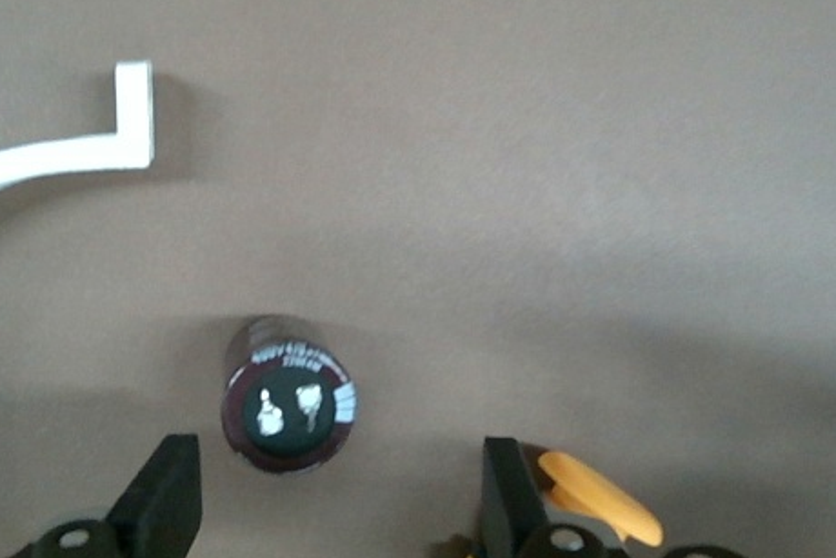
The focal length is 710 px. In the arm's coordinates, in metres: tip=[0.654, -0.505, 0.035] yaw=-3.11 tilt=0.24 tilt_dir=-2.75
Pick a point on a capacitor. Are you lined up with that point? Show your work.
Capacitor: at (291, 400)
Where the gripper would land: (318, 445)
Gap right in the picture ≈ -0.011 m
Gap up in the picture ≈ 0.025 m
Picture right, in the arm's axes = (cos(yaw), sin(yaw)) = (cos(-3.11), sin(-3.11)) = (-1.000, -0.032)
Picture up, in the arm's axes = (-sin(yaw), cos(yaw)) = (0.032, -1.000)
Move = gap right · picture right + gap up · picture up = -0.011 · (-1.000, -0.032) + 0.025 · (0.032, -1.000) = (0.012, -0.025) m
Target = tip + move = (0.654, -0.505) + (0.012, -0.025) = (0.666, -0.530) m
Length of the move = √(0.012² + (-0.025)²) = 0.028 m
Lined up (within 0.02 m)? 0.028 ≥ 0.02, so no
